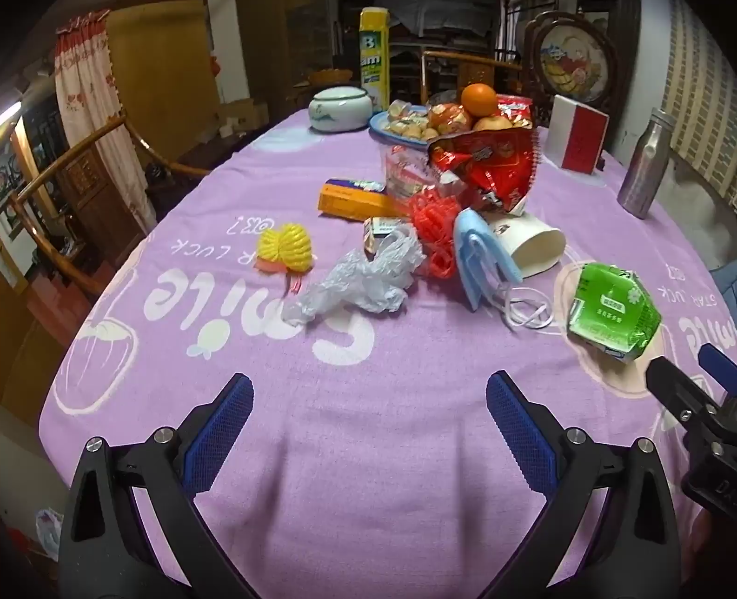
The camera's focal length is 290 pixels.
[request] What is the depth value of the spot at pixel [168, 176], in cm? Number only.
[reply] 133.5
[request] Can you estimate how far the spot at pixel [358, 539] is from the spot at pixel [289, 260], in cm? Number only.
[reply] 21.2
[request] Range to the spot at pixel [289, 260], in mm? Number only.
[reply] 233
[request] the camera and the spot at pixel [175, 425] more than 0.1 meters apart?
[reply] yes
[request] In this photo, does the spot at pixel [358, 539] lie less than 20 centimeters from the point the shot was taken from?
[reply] yes
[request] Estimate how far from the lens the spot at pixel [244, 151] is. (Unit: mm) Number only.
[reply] 462
